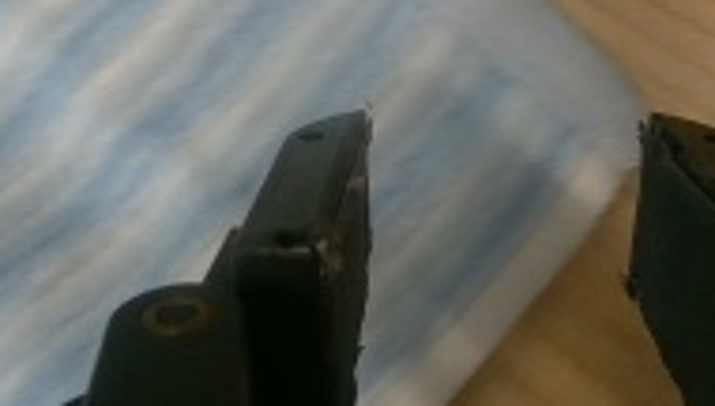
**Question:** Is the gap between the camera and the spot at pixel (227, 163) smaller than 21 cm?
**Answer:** Yep.

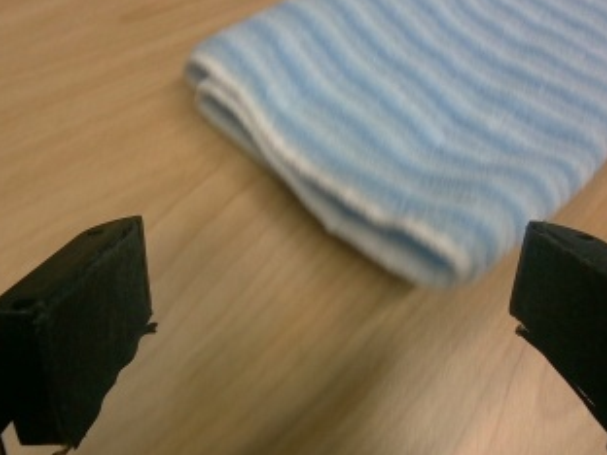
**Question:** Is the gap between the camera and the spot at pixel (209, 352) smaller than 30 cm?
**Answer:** Yep.

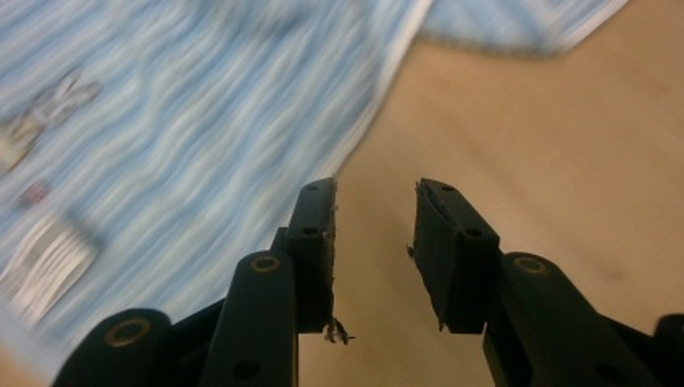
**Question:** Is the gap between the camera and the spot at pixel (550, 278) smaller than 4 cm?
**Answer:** Nope.

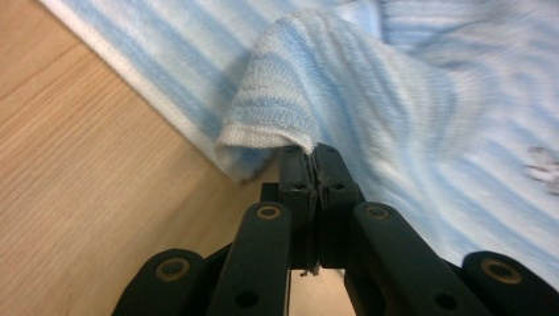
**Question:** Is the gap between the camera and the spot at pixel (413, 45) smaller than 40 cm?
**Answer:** Yep.

